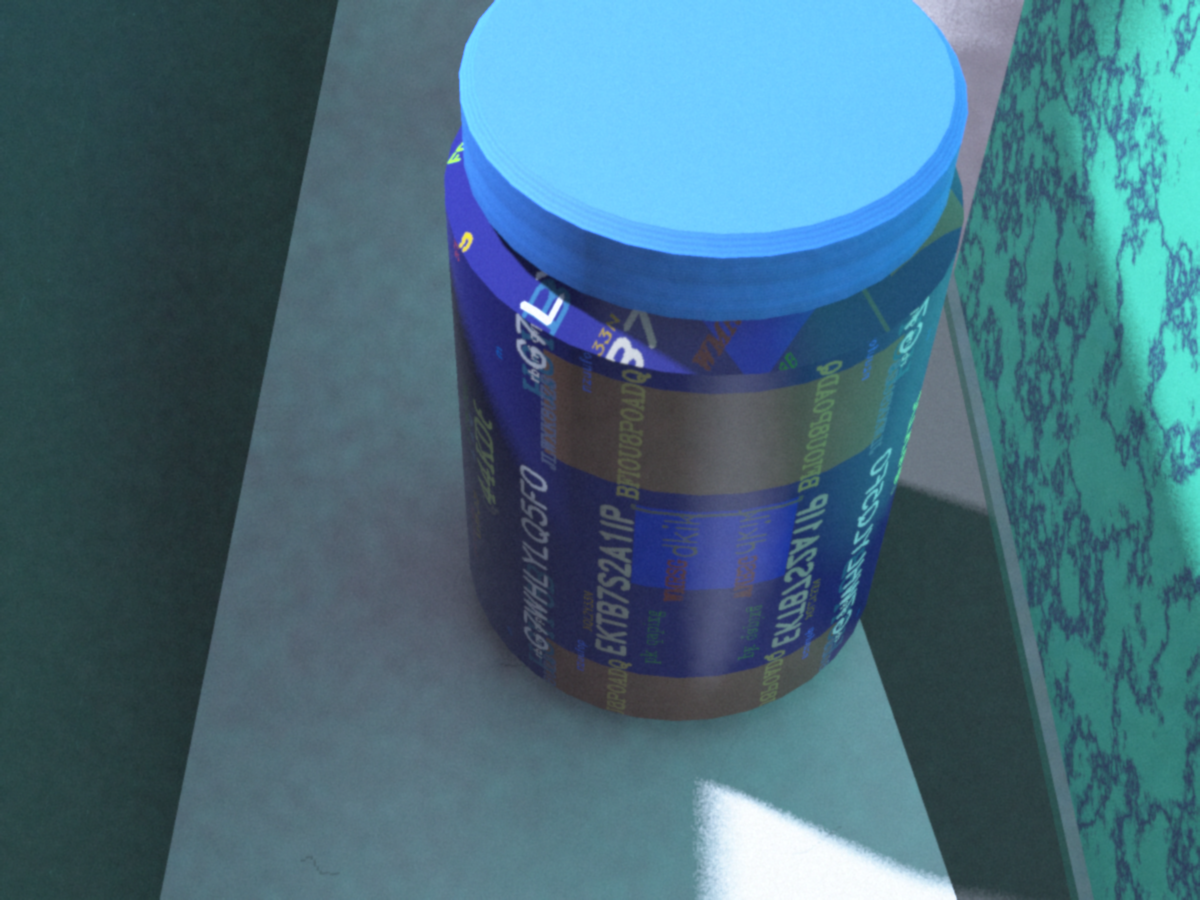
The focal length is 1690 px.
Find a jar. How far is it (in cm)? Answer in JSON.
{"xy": [693, 329], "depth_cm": 21.3}
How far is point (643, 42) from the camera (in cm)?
22.4
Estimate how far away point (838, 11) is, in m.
0.229
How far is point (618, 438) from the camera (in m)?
0.227
